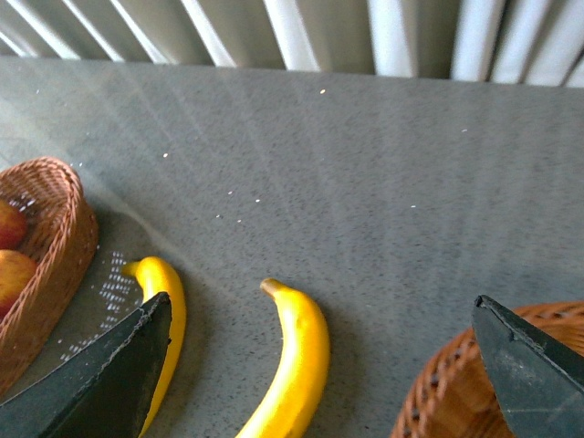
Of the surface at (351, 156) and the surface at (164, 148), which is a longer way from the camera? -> The surface at (164, 148).
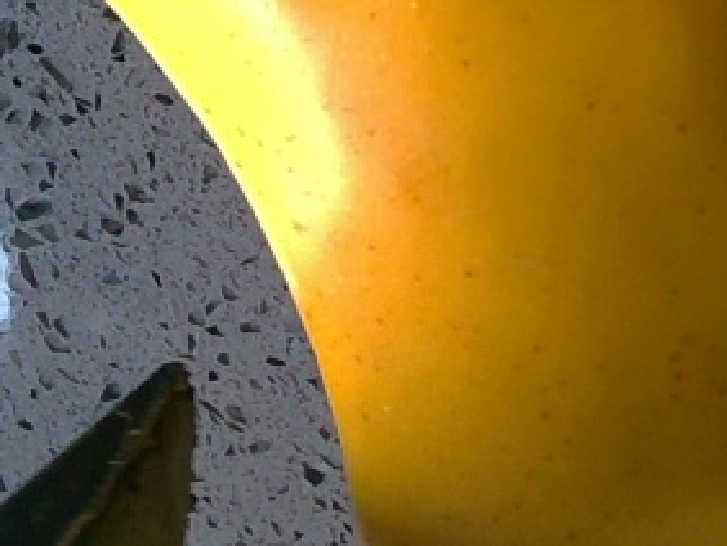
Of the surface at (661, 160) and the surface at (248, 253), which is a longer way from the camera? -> The surface at (248, 253).
